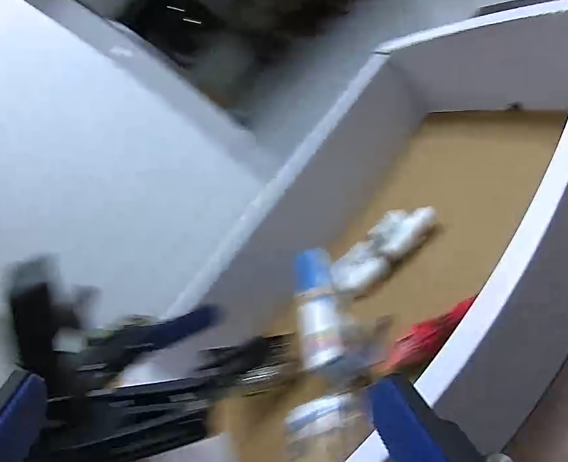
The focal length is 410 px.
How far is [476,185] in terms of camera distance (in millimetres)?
355

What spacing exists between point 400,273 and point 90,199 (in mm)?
1982

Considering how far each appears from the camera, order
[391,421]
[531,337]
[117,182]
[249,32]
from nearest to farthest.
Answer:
1. [391,421]
2. [531,337]
3. [117,182]
4. [249,32]

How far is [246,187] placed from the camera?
2.26 meters

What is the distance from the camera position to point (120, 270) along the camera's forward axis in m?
2.15

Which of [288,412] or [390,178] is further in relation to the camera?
[390,178]

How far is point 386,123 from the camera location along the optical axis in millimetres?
449

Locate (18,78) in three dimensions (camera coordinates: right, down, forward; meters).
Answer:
(-1.325, -0.827, 1.685)

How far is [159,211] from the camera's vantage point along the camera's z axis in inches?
83.77

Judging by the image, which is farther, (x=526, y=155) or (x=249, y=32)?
(x=249, y=32)

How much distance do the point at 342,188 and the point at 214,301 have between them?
0.18m

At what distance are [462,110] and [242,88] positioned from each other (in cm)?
428.7

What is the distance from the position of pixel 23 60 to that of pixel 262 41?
122.17 inches

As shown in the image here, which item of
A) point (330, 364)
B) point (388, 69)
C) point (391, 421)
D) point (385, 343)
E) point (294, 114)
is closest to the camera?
point (391, 421)

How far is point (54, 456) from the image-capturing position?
16.9cm

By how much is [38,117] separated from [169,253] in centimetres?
104.3

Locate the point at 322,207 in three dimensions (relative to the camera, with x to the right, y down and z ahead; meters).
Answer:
(0.041, -0.025, 0.434)

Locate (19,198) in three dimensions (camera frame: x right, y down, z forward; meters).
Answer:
(-1.396, -0.197, 1.856)

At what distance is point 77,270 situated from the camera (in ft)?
6.79

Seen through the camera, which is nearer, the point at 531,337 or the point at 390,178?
the point at 531,337

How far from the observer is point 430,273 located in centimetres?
33.9

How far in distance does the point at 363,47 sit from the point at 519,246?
302.5cm

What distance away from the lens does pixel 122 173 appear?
2.00 metres
